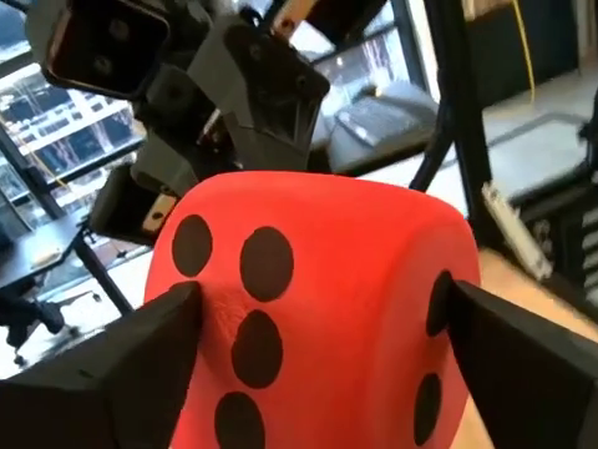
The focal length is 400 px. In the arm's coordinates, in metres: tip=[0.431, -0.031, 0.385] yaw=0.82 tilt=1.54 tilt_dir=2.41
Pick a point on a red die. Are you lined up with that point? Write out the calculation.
Red die: pixel (312, 287)
Where the gripper would land if it went straight down: (314, 298)
Offset right in the picture ≈ 0.002 m
Offset up in the picture ≈ -0.018 m, ignoring height (the point only appears above the landing spot because of the viewpoint)
Picture right, in the arm's axes = (cos(yaw), sin(yaw)) = (cos(0.82), sin(0.82)) = (0.682, 0.731)
Picture up, in the arm's axes = (-sin(yaw), cos(yaw)) = (-0.731, 0.682)
Move = offset right * picture right + offset up * picture up = 0.002 * (0.682, 0.731) + (-0.018) * (-0.731, 0.682) = (0.015, -0.011) m
Target = tip + move = (0.431, -0.031) + (0.015, -0.011) = (0.446, -0.042) m
Length of the move = sqrt(0.015^2 + (-0.011)^2) = 0.019 m
Lined up (within 0.02 m)? 0.019 < 0.02, so yes
